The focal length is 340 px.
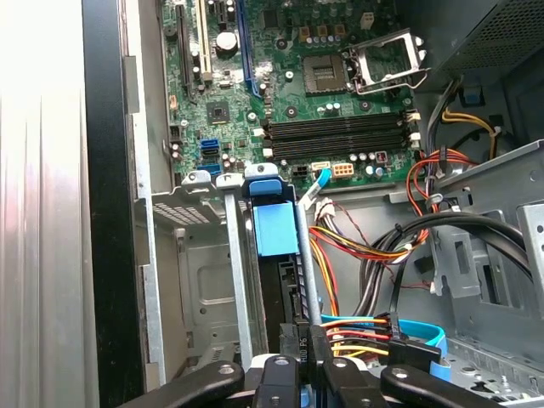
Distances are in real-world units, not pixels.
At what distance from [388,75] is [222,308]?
0.925 feet

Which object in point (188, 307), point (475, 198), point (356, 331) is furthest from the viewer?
point (188, 307)

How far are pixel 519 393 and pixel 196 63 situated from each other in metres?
0.366

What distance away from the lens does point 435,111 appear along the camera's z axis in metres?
0.341

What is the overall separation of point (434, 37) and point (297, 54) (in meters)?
0.131

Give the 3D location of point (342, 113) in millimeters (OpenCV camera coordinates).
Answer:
(72, -96, 342)

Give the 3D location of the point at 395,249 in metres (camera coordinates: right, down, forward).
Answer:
(0.105, 0.035, 0.285)

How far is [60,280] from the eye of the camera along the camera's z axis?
0.322 metres

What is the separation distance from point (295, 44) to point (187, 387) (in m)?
0.344

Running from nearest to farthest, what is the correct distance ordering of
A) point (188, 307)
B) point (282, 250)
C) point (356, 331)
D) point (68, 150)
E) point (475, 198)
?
point (282, 250), point (356, 331), point (475, 198), point (188, 307), point (68, 150)

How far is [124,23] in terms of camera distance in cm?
17.7

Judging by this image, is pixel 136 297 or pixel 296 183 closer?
pixel 136 297

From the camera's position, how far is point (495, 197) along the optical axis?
24.6 centimetres

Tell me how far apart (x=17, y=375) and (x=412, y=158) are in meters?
0.430

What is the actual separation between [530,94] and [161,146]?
1.200 ft

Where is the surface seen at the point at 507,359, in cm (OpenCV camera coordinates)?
(17.0, 10.9, 24.0)

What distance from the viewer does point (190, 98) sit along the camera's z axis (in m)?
0.327

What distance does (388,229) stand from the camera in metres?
0.340

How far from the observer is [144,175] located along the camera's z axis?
0.549ft

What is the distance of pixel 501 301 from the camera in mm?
318

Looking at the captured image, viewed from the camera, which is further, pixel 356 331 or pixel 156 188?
pixel 156 188

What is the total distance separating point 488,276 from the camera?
0.326 m
